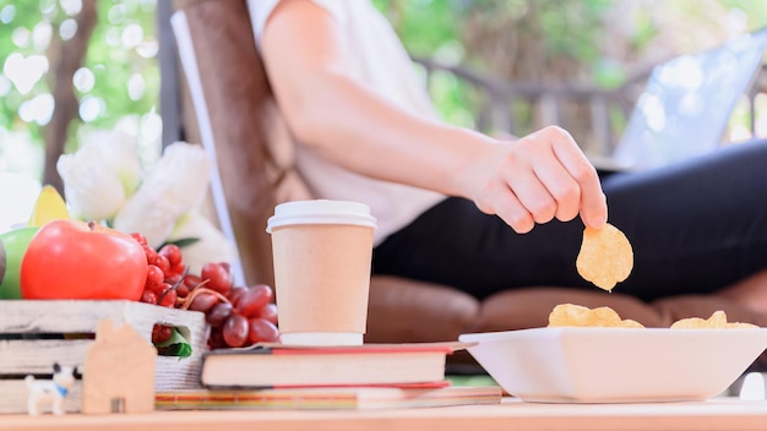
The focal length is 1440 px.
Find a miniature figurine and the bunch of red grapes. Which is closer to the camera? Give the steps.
Miniature figurine: pixel (50, 389), depth ≈ 101.5 cm
Bunch of red grapes: pixel (208, 299), depth ≈ 132.3 cm
Comparison: 101.5 < 132.3
Closer: miniature figurine
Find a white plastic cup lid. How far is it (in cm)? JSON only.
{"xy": [321, 213], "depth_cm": 117.0}
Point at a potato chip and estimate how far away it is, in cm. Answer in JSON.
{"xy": [588, 317], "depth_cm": 119.2}
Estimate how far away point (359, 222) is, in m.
1.188
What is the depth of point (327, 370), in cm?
101.1
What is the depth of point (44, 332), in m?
1.071
